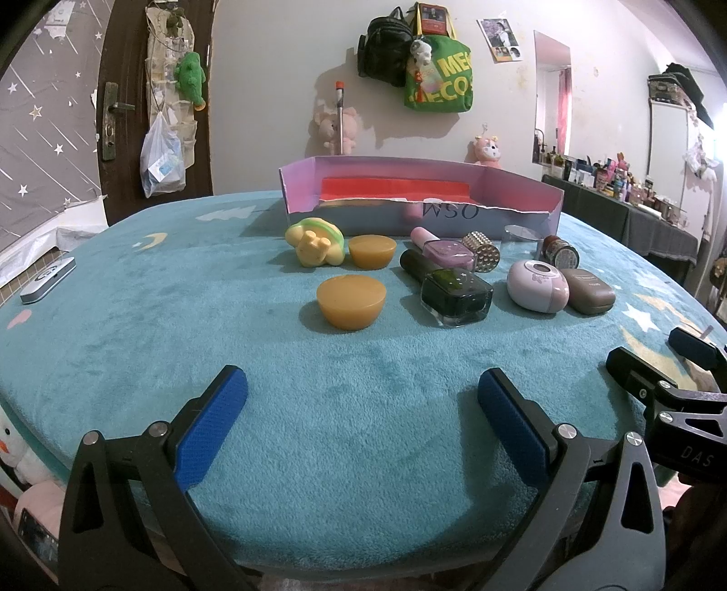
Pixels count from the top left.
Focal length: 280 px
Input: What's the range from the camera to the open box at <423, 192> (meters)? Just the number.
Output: 0.451
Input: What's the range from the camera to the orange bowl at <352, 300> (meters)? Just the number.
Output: 0.144
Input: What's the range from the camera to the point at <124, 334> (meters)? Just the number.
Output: 0.130
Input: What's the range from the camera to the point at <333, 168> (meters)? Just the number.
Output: 0.435
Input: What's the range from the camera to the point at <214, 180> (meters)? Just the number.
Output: 1.267
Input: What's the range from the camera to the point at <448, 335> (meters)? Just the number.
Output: 0.143
